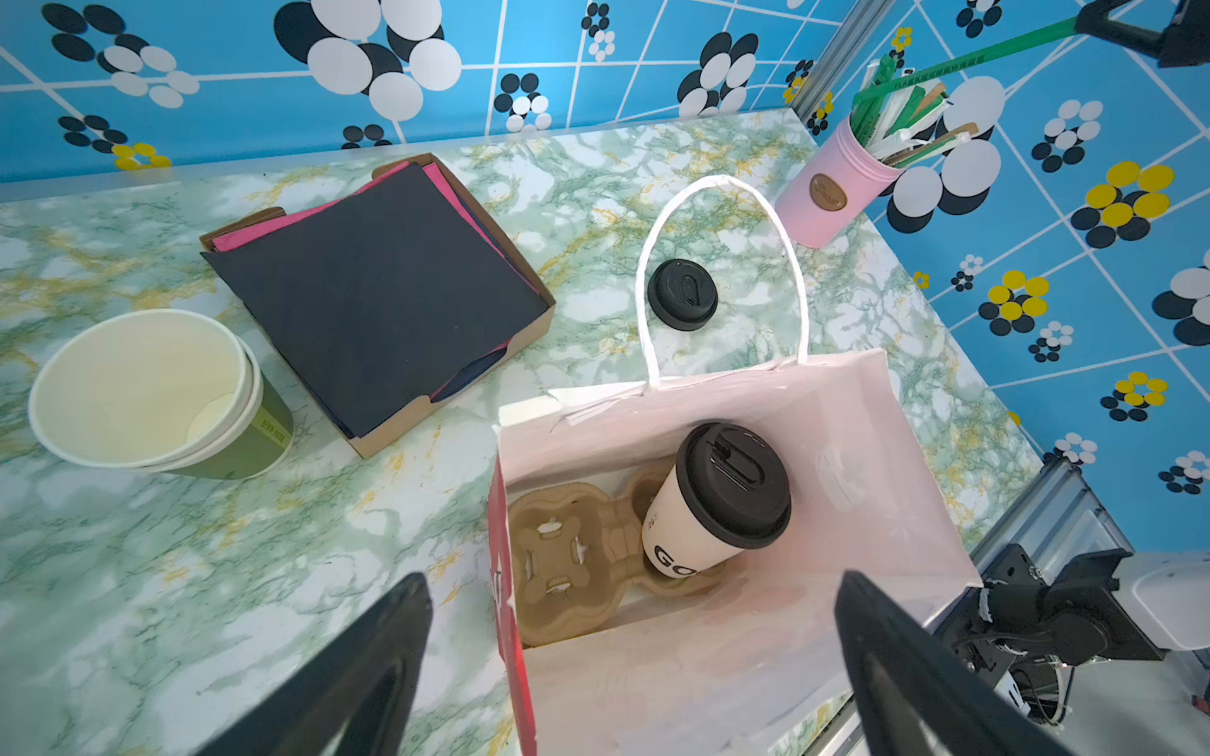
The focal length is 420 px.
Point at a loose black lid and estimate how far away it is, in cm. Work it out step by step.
Location: (681, 296)
Opposite edges: (662, 321), (703, 267)
Span in the image = √((703 − 662)² + (321 − 267)²) = 68 px
Real span ≈ 8.0 cm
Distance from the camera = focal length × real span ÷ span in the image = 420 × 8.0 ÷ 68 = 49.4 cm
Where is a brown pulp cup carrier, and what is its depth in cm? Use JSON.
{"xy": [555, 563], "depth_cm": 33.2}
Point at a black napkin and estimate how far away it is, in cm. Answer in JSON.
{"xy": [380, 296], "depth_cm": 37.8}
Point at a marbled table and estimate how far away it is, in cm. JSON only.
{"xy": [132, 588], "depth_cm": 30.6}
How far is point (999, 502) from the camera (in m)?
0.561
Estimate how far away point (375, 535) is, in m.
0.357
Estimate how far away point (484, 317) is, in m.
0.395
